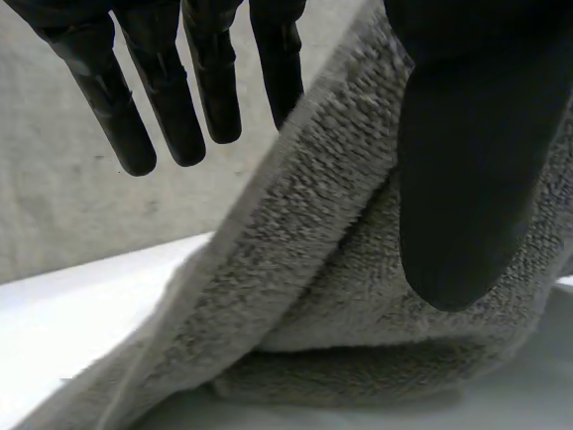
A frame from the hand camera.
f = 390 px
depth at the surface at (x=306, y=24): 819 millimetres
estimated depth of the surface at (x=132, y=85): 664 millimetres
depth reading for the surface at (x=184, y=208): 738 millimetres
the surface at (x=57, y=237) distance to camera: 592 millimetres
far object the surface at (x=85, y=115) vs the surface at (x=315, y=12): The surface at (x=315, y=12)
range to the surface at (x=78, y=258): 613 millimetres
